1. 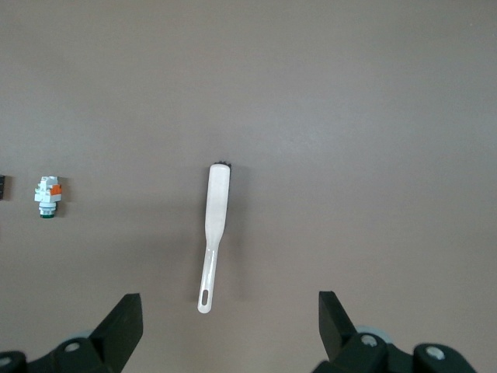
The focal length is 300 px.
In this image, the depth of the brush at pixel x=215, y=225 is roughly fifty-seven centimetres.
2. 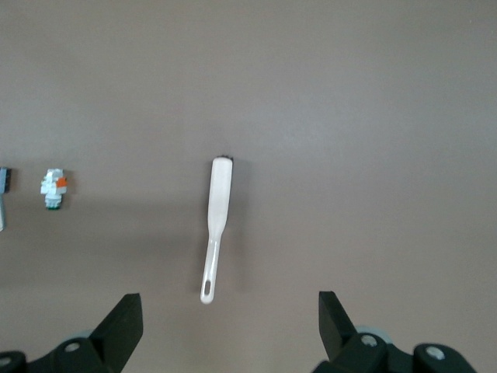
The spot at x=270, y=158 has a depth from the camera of sixty-two centimetres.
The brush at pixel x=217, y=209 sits fifty-eight centimetres from the camera.
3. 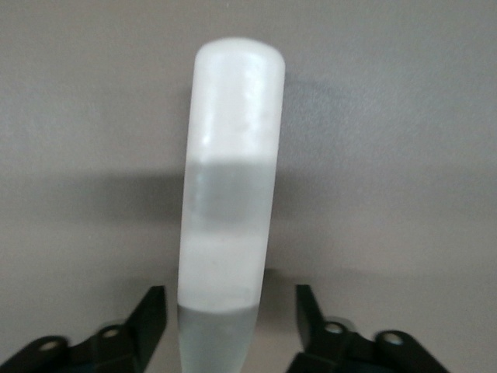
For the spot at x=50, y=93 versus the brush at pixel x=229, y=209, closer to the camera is the brush at pixel x=229, y=209.
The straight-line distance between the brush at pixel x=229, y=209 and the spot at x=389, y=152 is ten centimetres.
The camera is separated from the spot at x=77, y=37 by seventeen centimetres.
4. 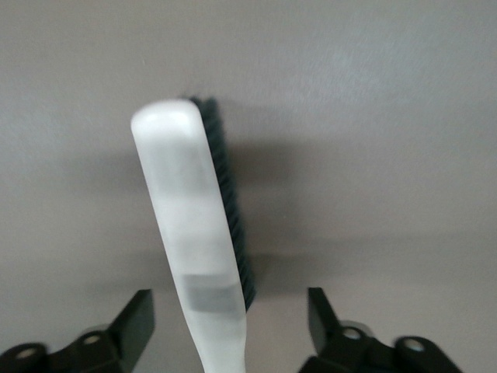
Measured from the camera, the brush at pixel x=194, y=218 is seventeen centimetres away.
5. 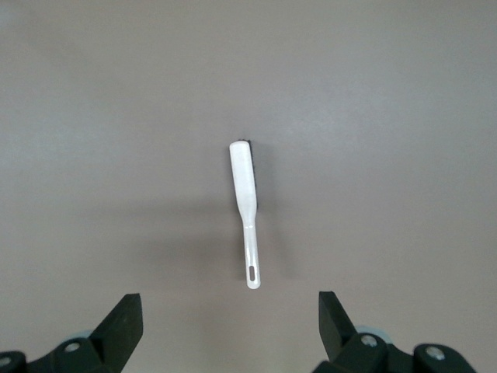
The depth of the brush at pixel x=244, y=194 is fifty-eight centimetres.
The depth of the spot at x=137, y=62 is sixty-one centimetres.
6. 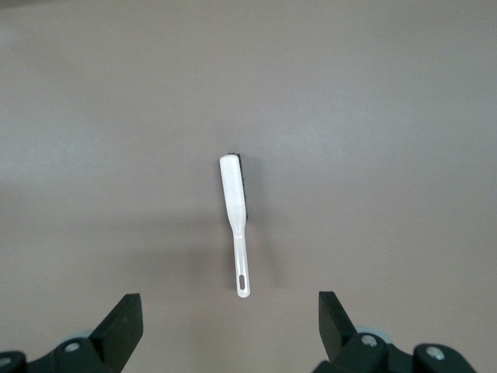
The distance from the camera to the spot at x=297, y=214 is sixty-four centimetres.
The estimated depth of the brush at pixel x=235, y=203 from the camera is sixty centimetres.
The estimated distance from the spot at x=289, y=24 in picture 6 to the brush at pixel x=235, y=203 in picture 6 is thirty-eight centimetres.
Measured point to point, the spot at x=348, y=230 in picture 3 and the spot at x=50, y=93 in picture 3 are nineteen centimetres apart.
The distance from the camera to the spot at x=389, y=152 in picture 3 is seventeen centimetres.
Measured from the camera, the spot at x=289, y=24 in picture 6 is sixty-one centimetres away.
